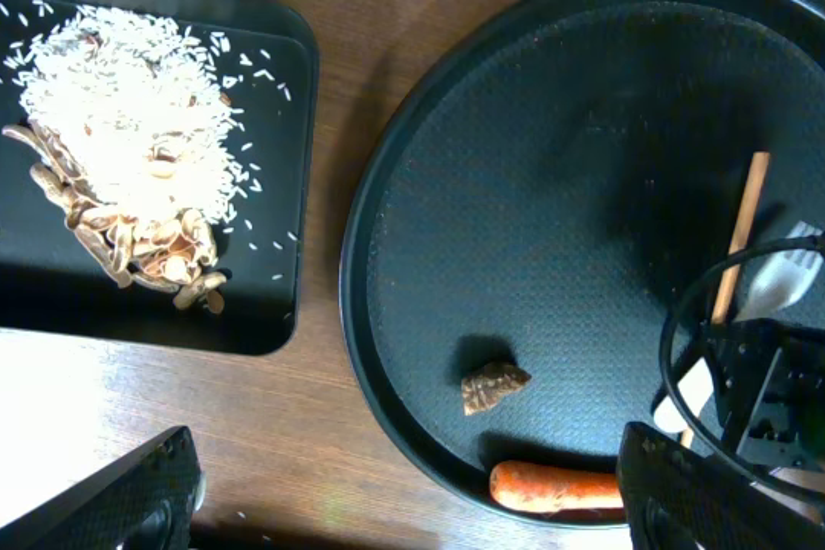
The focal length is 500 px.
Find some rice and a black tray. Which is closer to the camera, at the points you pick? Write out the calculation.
Rice: pixel (121, 89), depth ≈ 26.8 cm
Black tray: pixel (22, 280), depth ≈ 30.7 cm
Comparison: 26.8 < 30.7
Answer: rice
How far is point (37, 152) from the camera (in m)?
0.284
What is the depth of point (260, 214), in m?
0.301
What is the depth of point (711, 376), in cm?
29.5
